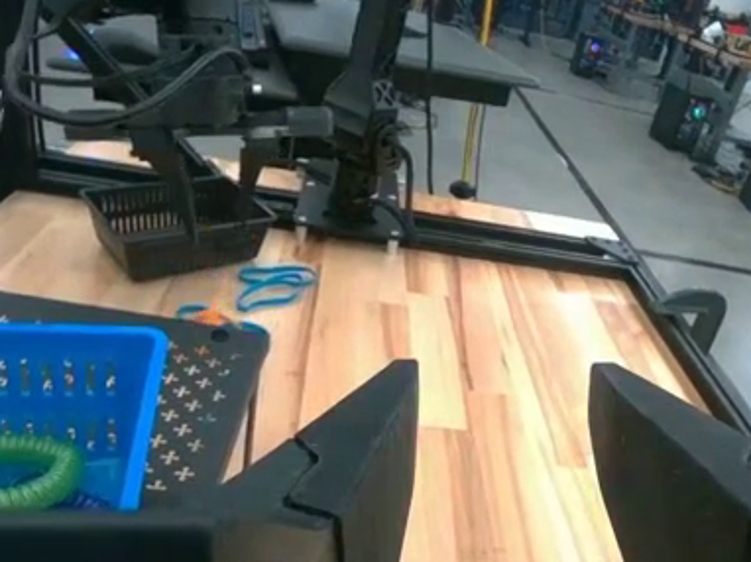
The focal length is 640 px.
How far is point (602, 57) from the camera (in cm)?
588.9
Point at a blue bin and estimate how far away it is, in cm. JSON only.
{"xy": [44, 380], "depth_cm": 23.6}
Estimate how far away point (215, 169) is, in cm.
70.1
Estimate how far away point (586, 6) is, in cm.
568.2
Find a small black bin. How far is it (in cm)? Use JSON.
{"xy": [158, 248], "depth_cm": 58.9}
